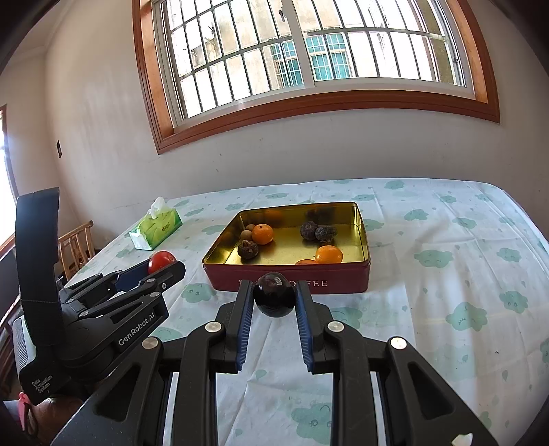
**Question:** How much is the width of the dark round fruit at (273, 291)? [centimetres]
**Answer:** 2.2cm

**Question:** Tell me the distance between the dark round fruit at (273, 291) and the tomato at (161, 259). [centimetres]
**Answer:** 13.0cm

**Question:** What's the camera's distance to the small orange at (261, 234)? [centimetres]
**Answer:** 39.1cm

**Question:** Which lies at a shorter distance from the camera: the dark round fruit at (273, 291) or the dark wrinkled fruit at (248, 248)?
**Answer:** the dark round fruit

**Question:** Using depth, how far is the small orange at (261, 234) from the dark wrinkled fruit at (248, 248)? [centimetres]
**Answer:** 4.0cm

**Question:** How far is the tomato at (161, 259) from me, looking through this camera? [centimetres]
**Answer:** 18.3cm

